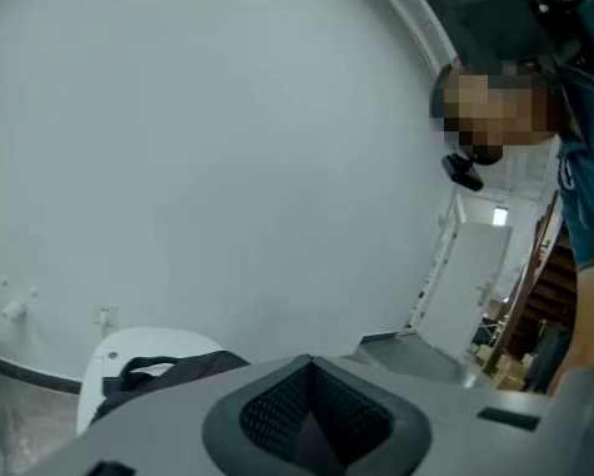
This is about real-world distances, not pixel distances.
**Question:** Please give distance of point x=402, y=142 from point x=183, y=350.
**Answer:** 155.5 centimetres

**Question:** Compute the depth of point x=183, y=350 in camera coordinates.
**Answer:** 42.1 centimetres

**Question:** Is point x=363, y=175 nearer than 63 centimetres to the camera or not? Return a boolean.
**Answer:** false

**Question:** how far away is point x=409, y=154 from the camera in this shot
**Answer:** 120.2 centimetres

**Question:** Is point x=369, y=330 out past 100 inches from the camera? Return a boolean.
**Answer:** false

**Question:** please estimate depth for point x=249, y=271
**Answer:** 72.6 centimetres

